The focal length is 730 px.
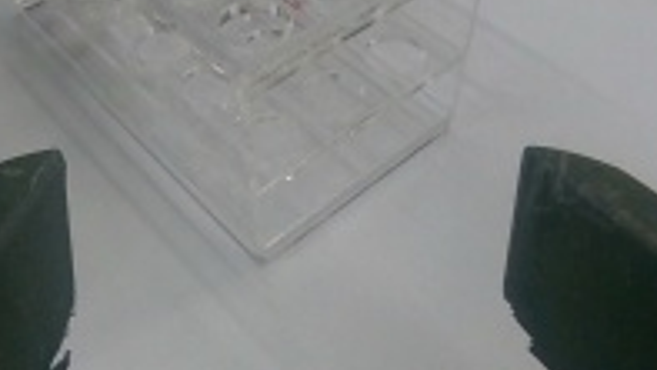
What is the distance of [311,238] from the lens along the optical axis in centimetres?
21.7

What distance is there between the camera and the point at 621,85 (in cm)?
25.8

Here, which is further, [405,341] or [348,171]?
[348,171]

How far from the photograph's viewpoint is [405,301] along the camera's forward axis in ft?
0.674

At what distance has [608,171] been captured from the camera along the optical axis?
0.097 metres

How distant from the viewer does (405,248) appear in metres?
0.216

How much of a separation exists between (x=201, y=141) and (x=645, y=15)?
170 millimetres

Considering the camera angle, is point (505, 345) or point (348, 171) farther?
point (348, 171)

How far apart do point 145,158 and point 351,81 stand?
74 mm

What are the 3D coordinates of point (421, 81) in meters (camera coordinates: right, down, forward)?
(0.031, -0.035, 0.253)

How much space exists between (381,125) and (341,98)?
0.052ft

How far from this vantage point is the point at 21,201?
0.081 meters

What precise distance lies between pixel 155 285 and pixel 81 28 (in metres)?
0.095

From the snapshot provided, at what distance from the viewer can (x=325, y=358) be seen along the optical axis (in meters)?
0.194

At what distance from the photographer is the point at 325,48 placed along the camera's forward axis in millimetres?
164

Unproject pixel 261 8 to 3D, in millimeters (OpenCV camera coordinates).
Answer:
(-16, -42, 173)

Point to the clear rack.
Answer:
(268, 8)

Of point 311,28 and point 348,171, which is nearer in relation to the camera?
point 311,28
